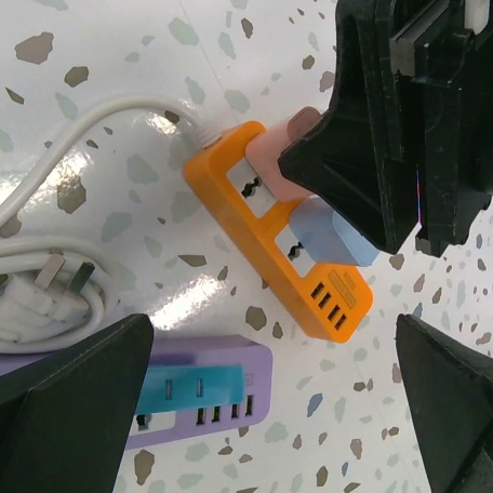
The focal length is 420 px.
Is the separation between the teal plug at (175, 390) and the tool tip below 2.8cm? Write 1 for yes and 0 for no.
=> 0
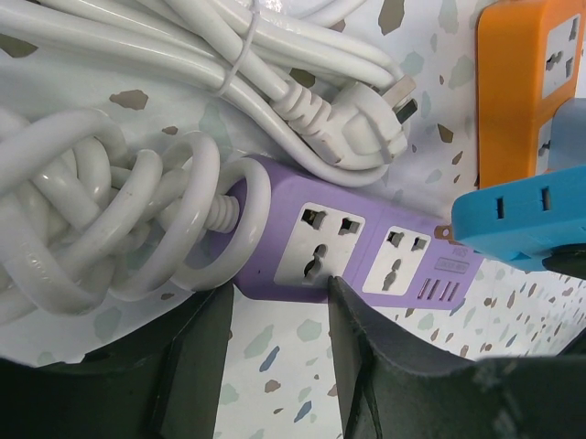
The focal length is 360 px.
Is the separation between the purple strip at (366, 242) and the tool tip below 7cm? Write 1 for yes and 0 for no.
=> 1
